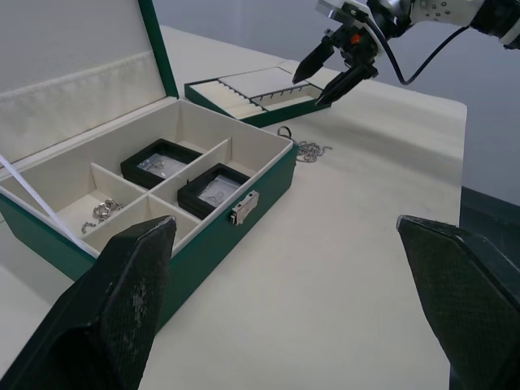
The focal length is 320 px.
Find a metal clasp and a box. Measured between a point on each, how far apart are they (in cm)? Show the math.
Metal clasp: at (244, 207), depth ≈ 26.4 cm
Box: at (100, 101), depth ≈ 32.4 cm
Offset in the image plane ≈ 18.4 cm
Depth offset = 32.4 - 26.4 = 6.0 cm
Total distance = √(offset in the image plane² + depth offset²) = √(18.4² + 6.0²) = 19.4 cm
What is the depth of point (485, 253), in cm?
6.7
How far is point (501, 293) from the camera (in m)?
0.060
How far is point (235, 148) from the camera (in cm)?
38.1
